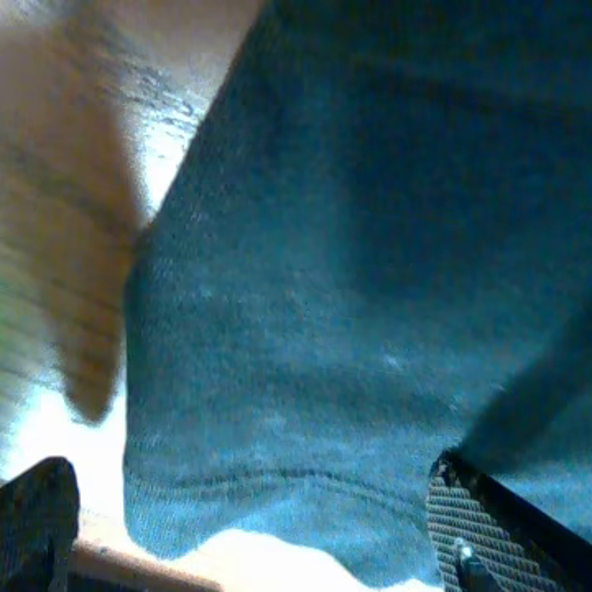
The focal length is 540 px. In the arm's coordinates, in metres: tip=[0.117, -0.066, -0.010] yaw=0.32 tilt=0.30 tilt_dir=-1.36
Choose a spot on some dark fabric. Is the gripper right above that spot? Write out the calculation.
Dark fabric: pixel (457, 265)
Going straight down, the gripper lands at: (250, 475)
Offset right in the picture ≈ 0.025 m
Offset up in the picture ≈ 0.047 m
Picture right, in the arm's axes = (cos(yaw), sin(yaw)) = (cos(0.32), sin(0.32)) = (0.949, 0.315)
Picture up, in the arm's axes = (-sin(yaw), cos(yaw)) = (-0.315, 0.949)
Move = offset right × picture right + offset up × picture up = 0.025 × (0.949, 0.315) + 0.047 × (-0.315, 0.949) = (0.009, 0.052) m
Target = tip + move = (0.117, -0.066) + (0.009, 0.052) = (0.126, -0.014) m
Distance to move = √(0.009² + 0.052²) = 0.053 m
Lined up (within 0.02 m)? 0.053 ≥ 0.02, so no
